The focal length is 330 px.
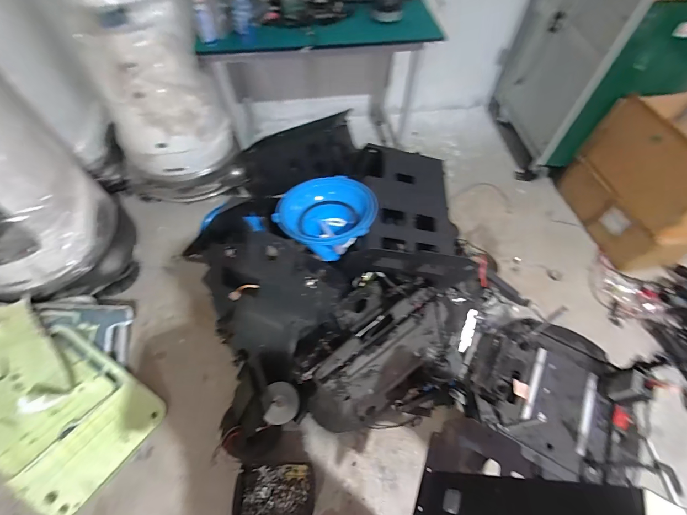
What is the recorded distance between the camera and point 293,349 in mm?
1038

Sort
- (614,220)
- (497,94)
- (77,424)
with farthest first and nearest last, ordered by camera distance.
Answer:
1. (497,94)
2. (614,220)
3. (77,424)

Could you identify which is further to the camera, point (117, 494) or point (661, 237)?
point (661, 237)

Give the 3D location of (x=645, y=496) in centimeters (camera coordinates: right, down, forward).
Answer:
(34.1, 27.0, 36.7)

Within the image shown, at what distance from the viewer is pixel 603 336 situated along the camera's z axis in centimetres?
138.2

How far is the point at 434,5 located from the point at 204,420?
75.00 inches

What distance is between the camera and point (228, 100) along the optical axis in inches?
59.35

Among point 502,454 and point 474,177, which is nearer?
point 502,454

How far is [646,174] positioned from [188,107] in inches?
79.22

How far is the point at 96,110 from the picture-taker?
1.534m

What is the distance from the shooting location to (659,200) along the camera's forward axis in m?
1.338

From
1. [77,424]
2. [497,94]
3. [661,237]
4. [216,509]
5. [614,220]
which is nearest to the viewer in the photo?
[216,509]

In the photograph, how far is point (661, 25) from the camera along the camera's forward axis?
1437mm

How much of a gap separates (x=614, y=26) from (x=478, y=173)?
0.791m

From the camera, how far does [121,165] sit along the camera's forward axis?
1.742 meters

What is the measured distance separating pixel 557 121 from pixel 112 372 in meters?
2.256

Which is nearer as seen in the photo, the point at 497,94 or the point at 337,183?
the point at 337,183

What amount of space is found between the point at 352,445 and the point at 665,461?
43.93 inches

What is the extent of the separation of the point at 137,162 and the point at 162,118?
0.320 m

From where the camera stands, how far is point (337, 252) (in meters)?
0.942

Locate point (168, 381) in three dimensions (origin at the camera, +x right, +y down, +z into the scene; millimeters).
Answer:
(-691, 491, 1282)

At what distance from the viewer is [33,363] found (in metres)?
1.132

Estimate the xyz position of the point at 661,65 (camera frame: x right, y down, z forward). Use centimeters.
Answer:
(154.1, -93.0, 157.6)
